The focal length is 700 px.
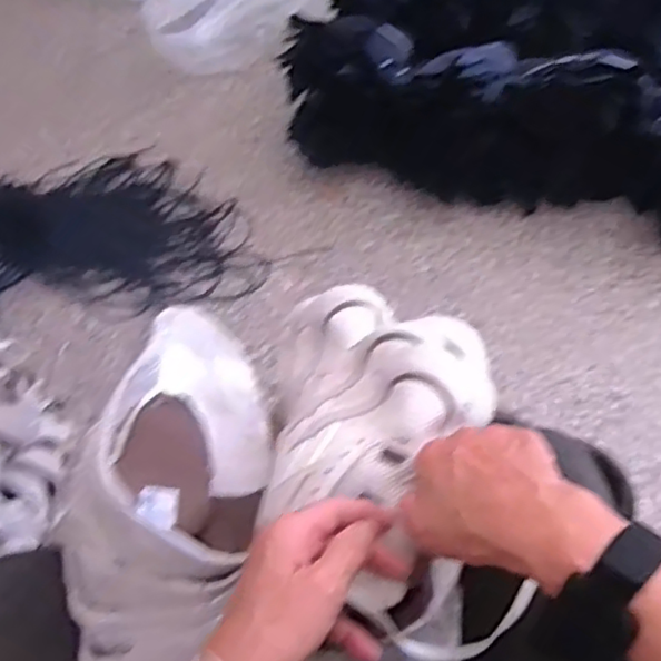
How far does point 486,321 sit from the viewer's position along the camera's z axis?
1.07m

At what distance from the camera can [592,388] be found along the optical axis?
3.239 feet

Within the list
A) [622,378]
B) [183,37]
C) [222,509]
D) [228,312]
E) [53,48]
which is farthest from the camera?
[53,48]

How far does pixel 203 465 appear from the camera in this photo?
0.56 m

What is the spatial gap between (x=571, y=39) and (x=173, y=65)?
2.427ft

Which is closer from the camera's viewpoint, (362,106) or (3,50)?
(362,106)

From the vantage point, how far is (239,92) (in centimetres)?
133.5

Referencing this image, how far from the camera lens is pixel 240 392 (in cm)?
58.5

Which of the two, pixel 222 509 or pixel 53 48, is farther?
pixel 53 48

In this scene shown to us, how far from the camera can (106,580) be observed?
470 millimetres

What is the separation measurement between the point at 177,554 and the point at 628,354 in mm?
779

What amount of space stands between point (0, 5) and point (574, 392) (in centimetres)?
145.8

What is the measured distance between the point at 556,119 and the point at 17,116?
39.83 inches

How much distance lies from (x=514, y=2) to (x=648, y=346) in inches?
25.36

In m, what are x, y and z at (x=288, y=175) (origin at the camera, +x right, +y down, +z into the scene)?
(-0.072, -0.278, 1.249)

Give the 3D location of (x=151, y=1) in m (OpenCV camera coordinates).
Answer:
(-0.322, -0.601, 1.290)

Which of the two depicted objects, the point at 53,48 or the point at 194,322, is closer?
the point at 194,322

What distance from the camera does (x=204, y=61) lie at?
4.432ft

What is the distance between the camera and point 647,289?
1062mm

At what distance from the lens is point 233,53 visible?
134.6 centimetres

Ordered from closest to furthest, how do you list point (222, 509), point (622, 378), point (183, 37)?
point (222, 509) < point (622, 378) < point (183, 37)

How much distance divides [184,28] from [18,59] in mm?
386

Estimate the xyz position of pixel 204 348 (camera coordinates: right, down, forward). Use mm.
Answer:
(-100, 14, 581)
